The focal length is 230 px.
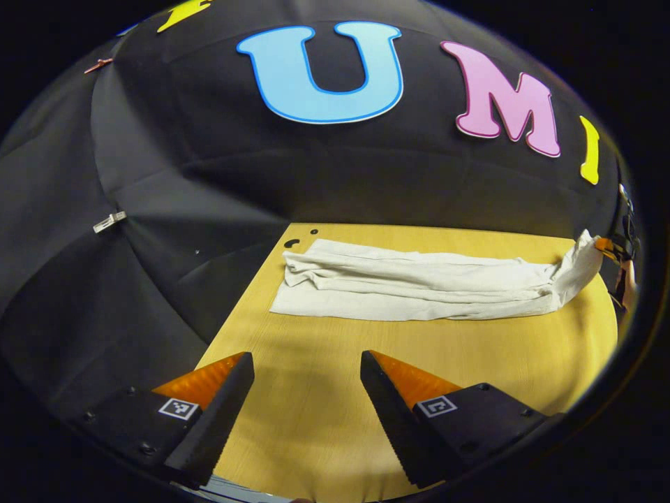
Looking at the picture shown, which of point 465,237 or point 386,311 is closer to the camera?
point 386,311

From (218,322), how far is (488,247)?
91.6 centimetres

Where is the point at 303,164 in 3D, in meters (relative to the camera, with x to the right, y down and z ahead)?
(-0.067, -0.225, 0.471)

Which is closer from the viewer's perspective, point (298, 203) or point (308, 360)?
point (308, 360)

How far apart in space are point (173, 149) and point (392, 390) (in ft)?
2.282

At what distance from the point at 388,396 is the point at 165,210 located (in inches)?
26.90

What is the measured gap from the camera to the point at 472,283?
407 mm

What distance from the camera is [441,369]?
0.266 metres

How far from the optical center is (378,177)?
1.541ft

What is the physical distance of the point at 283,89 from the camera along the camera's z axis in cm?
32.4

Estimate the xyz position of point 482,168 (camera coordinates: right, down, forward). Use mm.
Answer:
(343, -210, 394)

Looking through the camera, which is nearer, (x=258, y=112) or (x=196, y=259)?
(x=258, y=112)

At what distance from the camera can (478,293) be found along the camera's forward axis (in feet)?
1.267

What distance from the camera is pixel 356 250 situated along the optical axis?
1.760ft

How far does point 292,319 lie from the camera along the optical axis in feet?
1.208

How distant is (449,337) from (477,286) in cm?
15.6

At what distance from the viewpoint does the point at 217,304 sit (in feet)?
2.229

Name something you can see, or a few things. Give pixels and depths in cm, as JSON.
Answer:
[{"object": "black cloth wall", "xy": [194, 195], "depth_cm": 52.4}, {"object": "wooden table", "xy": [313, 420], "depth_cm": 20.9}]
